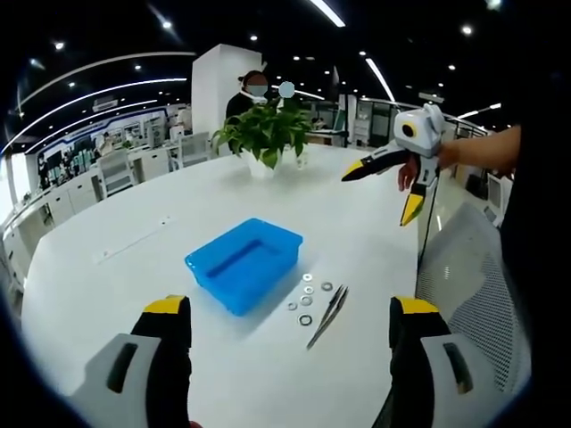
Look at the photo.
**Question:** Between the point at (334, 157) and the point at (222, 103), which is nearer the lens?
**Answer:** point at (334, 157)

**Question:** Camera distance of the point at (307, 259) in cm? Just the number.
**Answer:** 35.0

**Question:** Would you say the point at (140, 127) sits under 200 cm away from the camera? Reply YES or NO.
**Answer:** NO

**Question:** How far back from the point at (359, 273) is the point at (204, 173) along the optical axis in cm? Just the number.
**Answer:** 56.6

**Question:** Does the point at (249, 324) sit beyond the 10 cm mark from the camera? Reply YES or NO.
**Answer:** YES

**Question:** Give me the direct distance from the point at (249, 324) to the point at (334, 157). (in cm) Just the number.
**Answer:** 121.4

